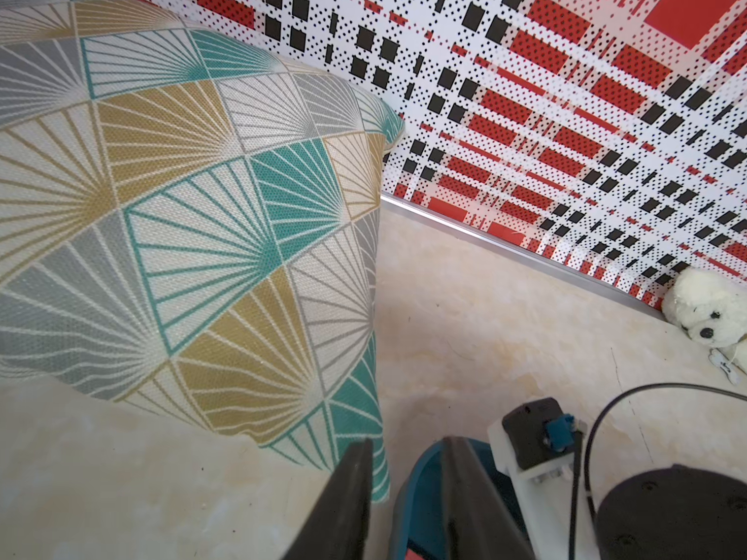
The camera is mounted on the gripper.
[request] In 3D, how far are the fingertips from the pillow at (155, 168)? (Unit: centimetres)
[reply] 19
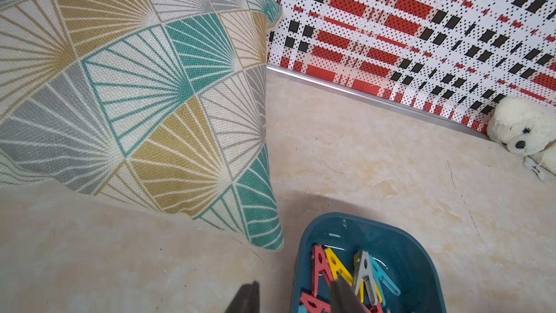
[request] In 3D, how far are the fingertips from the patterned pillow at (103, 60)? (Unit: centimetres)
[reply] 21
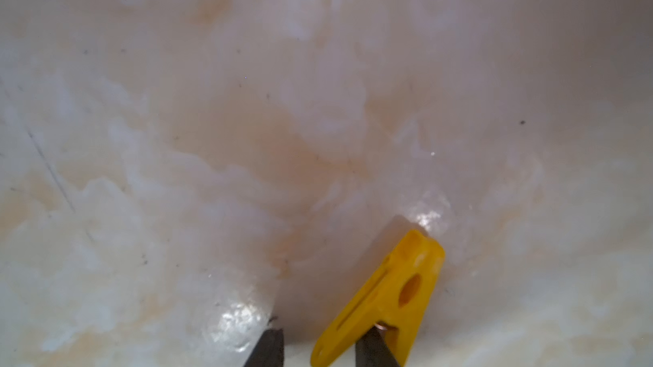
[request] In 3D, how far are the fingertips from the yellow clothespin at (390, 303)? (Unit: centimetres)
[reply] 3
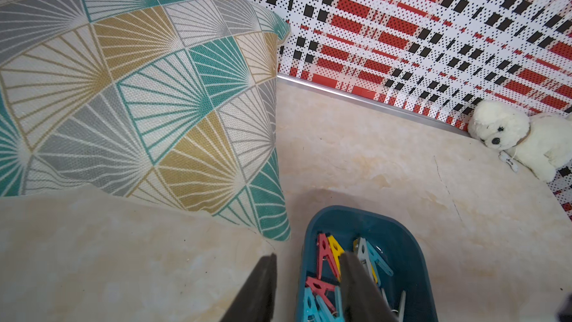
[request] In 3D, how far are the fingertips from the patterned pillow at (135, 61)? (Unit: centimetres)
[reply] 23
